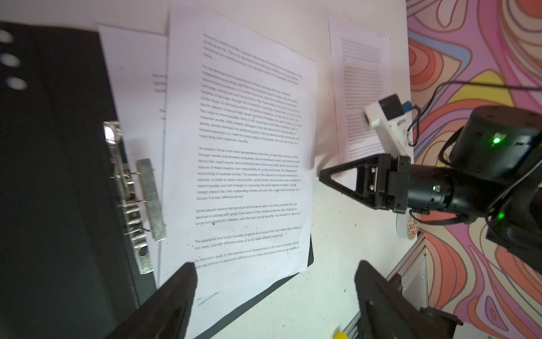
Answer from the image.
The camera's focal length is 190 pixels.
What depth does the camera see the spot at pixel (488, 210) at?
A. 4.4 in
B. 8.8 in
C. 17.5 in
B. 8.8 in
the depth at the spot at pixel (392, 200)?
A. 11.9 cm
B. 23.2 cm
B. 23.2 cm
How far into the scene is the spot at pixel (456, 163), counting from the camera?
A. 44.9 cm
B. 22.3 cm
B. 22.3 cm
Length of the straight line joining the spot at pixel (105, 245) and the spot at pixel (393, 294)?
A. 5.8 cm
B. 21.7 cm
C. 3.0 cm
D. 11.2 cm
B. 21.7 cm
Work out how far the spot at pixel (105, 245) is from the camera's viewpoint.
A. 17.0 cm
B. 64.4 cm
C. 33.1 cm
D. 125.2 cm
A. 17.0 cm
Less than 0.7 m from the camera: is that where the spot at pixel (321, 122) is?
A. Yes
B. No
A. Yes
